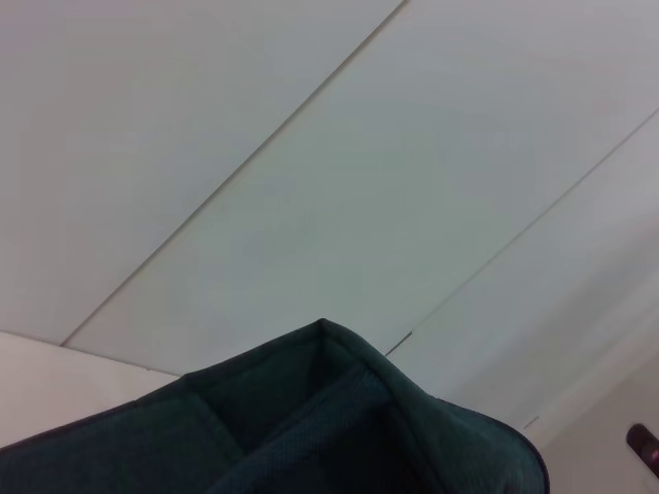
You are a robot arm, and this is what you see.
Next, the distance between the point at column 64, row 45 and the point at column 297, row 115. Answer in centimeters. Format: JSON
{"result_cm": 15.0}

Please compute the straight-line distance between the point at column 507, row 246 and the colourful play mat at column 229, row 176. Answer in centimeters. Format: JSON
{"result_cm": null}

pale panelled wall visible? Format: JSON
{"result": true}

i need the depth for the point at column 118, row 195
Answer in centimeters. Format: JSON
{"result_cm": 37.8}

